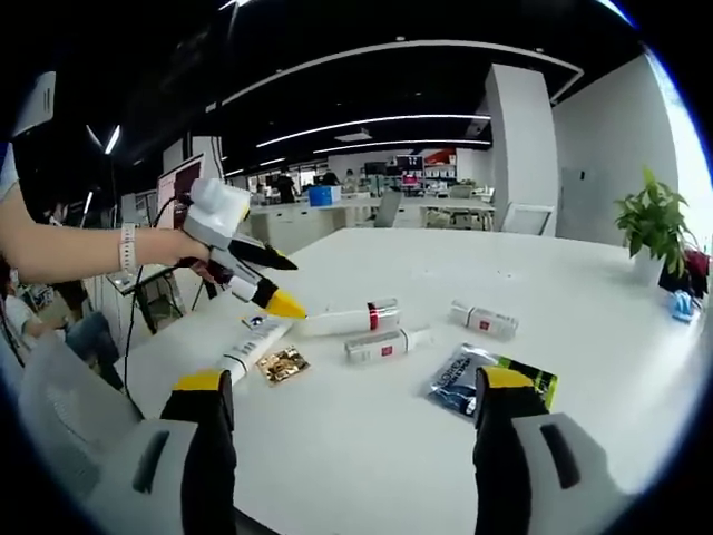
When you look at this photo, can you tell me which of the two, the surface at <339, 158> or the surface at <401, 317>, is positioned farther away from the camera that took it?
(A) the surface at <339, 158>
(B) the surface at <401, 317>
-> A
If you measured from the camera, would the surface at <171, 379> or the surface at <391, 184> be closer?
(A) the surface at <171, 379>
(B) the surface at <391, 184>
-> A
Am I right that the surface at <372, 362> is closer to the camera than the surface at <207, 245>, or not?
(A) No
(B) Yes
-> A
Would you say the surface at <448, 343> sits under 200 mm away from the camera?
(A) Yes
(B) No
-> B
